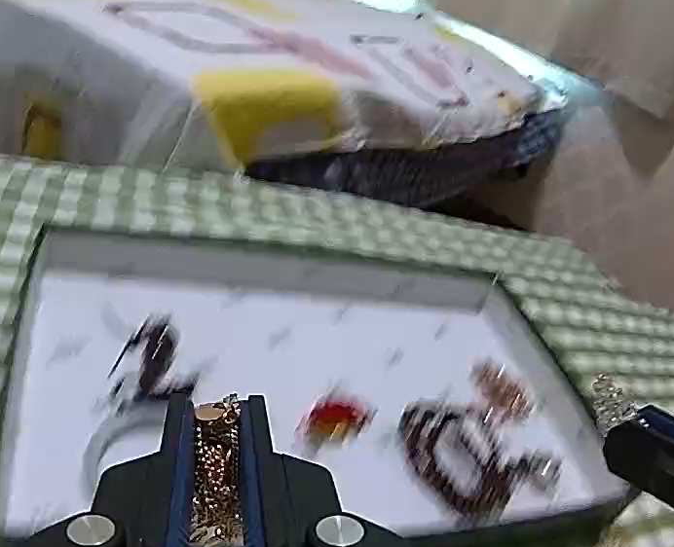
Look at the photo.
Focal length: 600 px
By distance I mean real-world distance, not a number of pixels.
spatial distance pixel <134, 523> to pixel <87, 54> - 24.3 inches
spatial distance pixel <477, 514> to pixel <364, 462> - 2.7 inches
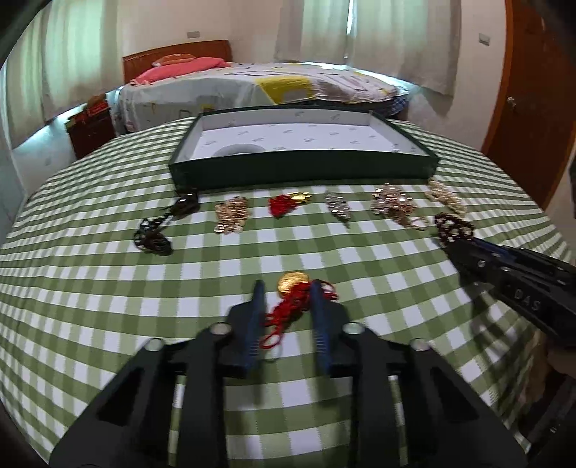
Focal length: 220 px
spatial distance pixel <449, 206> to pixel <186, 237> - 11.2 inches
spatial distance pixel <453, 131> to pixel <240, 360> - 75.5 inches
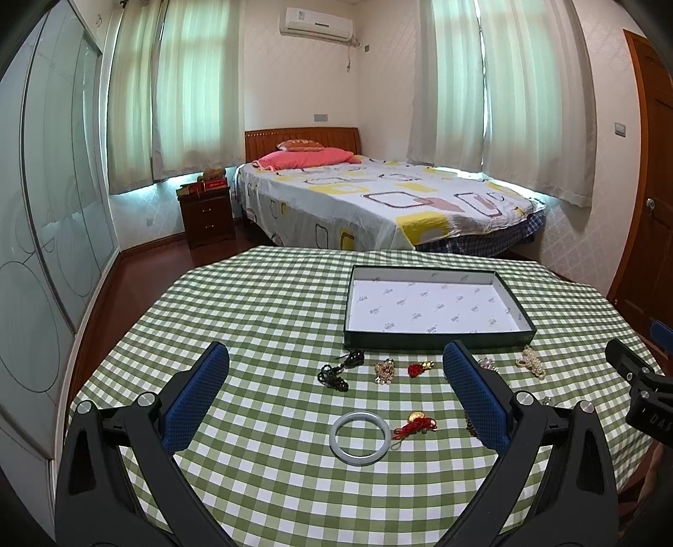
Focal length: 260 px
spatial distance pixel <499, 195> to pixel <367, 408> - 59.1 inches
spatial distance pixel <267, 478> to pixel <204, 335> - 11.0 inches
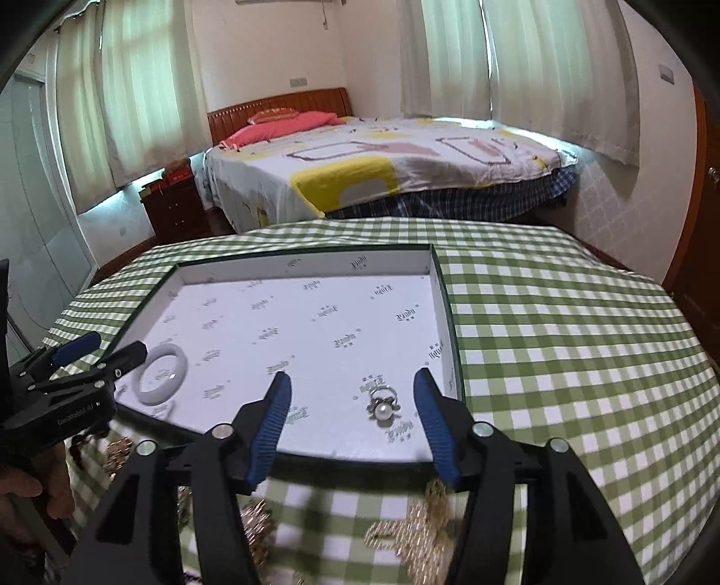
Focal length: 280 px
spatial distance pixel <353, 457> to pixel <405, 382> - 2.7 inches
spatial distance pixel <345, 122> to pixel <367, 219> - 78.2 inches
